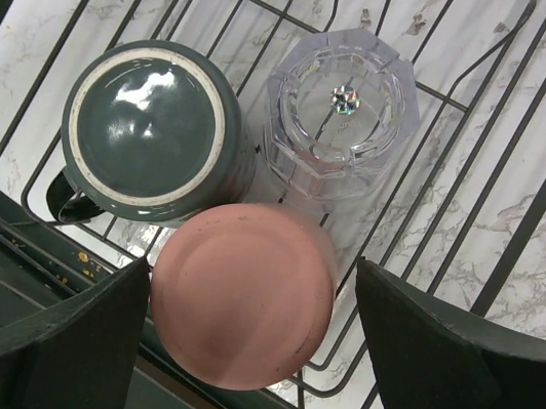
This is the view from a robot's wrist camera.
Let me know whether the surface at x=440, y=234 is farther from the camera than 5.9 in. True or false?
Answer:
True
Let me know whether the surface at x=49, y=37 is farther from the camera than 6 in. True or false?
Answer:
True
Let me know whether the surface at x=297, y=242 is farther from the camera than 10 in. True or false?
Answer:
False
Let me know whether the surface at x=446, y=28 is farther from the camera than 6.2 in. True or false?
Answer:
True
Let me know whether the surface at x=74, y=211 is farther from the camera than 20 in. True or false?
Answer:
False
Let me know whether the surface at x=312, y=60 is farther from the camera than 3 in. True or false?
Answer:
True
